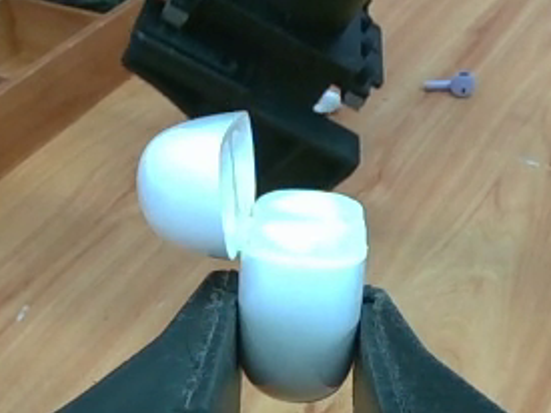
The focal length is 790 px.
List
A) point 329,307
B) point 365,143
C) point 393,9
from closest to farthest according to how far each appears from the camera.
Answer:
point 329,307, point 365,143, point 393,9

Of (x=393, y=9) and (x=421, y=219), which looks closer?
(x=421, y=219)

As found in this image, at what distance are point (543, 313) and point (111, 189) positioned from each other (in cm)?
24.1

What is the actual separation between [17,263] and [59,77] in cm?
13.1

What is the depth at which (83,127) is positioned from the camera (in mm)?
495

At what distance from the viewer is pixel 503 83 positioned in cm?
52.0

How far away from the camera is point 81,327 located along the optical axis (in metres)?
0.36

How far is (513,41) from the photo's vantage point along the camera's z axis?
22.26 inches

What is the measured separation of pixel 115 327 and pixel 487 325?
171mm

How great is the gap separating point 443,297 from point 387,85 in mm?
196

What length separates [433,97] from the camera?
1.671ft

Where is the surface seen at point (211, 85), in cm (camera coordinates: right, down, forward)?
(-2.4, -4.5, 29.2)

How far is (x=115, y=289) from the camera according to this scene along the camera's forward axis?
38.3 centimetres

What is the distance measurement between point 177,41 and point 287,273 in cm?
19.1

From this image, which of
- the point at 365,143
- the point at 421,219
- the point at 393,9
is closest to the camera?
the point at 421,219

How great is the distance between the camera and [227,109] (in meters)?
0.30

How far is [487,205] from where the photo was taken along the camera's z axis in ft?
1.39

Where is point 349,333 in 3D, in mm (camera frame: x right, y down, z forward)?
(12, 20, 121)

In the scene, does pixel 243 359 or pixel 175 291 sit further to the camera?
pixel 175 291

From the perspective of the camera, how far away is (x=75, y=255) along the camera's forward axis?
1.325 ft

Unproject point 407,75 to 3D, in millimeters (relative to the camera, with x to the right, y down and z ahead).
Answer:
(90, -90, 531)

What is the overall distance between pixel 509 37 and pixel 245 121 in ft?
1.56

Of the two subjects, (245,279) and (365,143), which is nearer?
(245,279)
